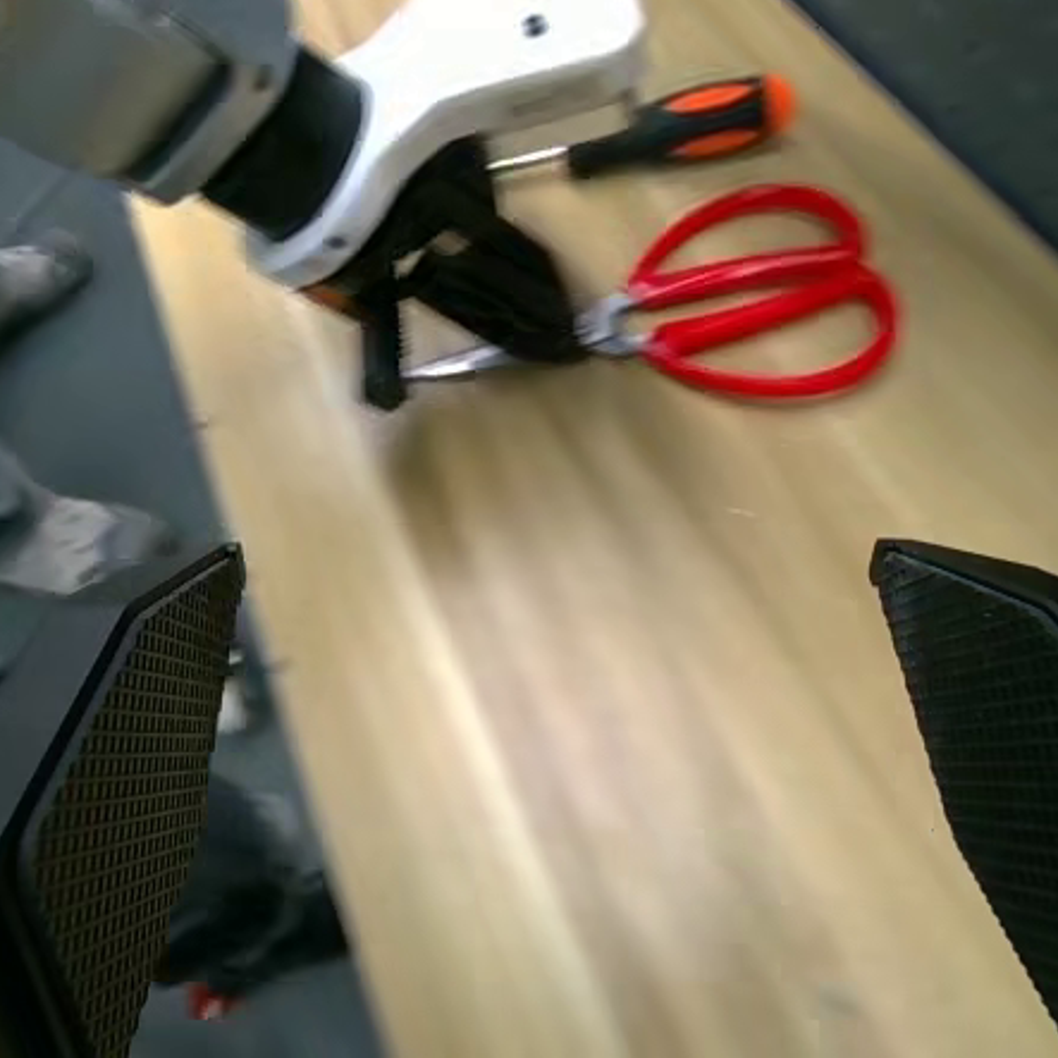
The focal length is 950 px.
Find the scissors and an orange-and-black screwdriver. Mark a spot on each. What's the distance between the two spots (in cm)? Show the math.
Scissors: at (817, 280), depth ≈ 32.2 cm
Orange-and-black screwdriver: at (710, 120), depth ≈ 34.7 cm
Gap in the image plane ≈ 7.1 cm
Depth gap = 34.7 − 32.2 = 2.5 cm
Distance = √(gap in the image plane² + depth gap²) = √(7.1² + 2.5²) = 7.5 cm
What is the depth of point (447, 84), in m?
0.224
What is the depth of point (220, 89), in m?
0.213
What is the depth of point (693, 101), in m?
0.348
